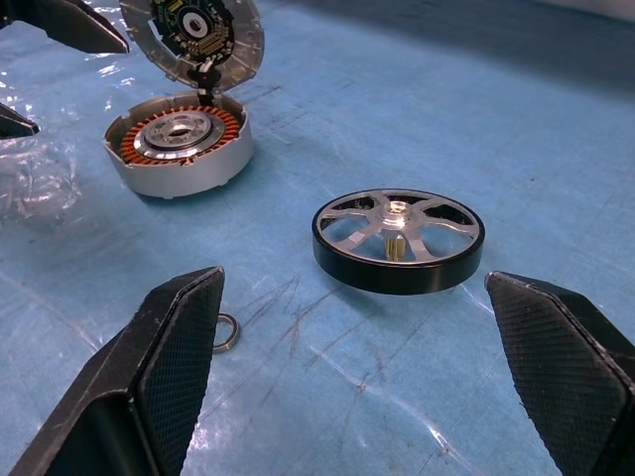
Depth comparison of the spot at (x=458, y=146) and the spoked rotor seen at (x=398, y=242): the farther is the spot at (x=458, y=146).
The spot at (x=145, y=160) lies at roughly 9.6 in from the camera.
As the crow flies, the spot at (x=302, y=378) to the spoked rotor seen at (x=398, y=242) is 3.1 in.
